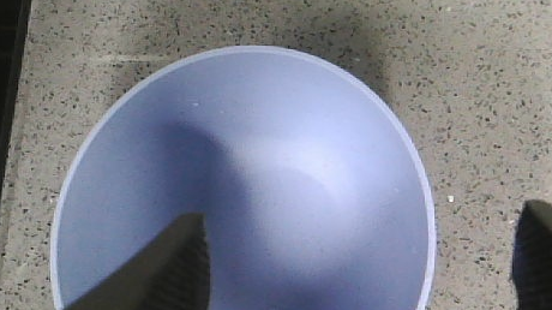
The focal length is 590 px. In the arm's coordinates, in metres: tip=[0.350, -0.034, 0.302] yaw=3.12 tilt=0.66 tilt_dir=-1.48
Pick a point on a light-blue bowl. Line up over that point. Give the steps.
Light-blue bowl: pixel (265, 139)
Spot straight below the gripper: (394, 260)
Gap right in the image ≈ -0.063 m
Gap up in the image ≈ 0.061 m
Image right, in the arm's axes = (cos(yaw), sin(yaw)) = (cos(3.12), sin(3.12)) = (-1.000, 0.022)
Image up, in the arm's axes = (-sin(yaw), cos(yaw)) = (-0.022, -1.000)
Move = gap right * image right + gap up * image up = -0.063 * (-1.000, 0.022) + 0.061 * (-0.022, -1.000) = (0.062, -0.062) m
New position = tip + move = (0.350, -0.034) + (0.062, -0.062) = (0.412, -0.096) m
Distance to move = sqrt(0.062^2 + (-0.062)^2) = 0.088 m
Lined up before the move (within 0.02 m)? 0.088 >= 0.02, so no
